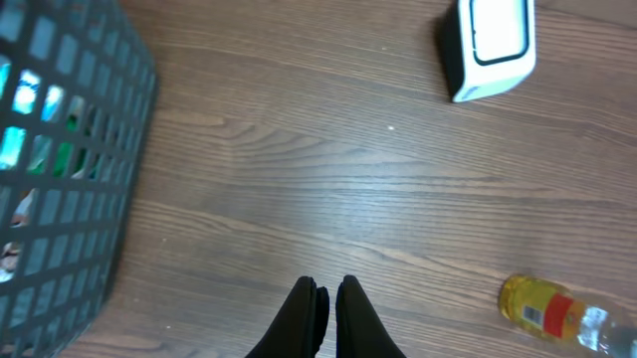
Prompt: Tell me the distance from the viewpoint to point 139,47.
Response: Around 13.2 inches.

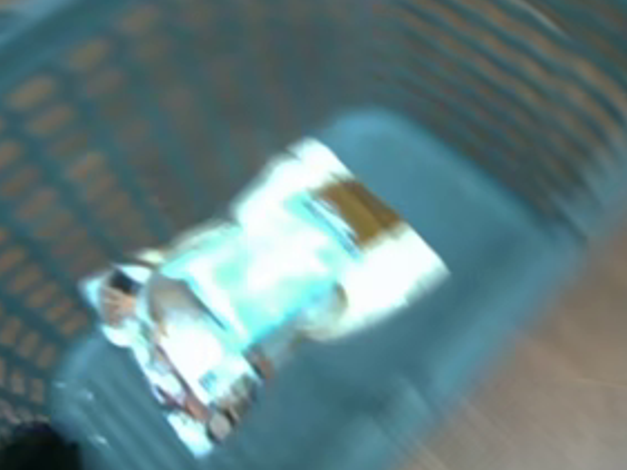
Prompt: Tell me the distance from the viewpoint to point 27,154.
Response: Around 16.7 inches.

